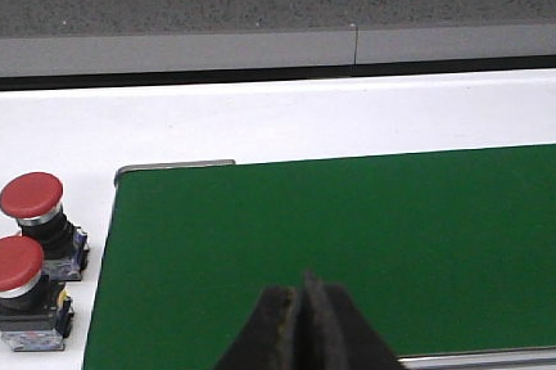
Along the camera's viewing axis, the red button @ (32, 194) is 15.5 in out.
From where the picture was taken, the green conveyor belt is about 14.5 in away.
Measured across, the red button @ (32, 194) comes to 1.4 in.
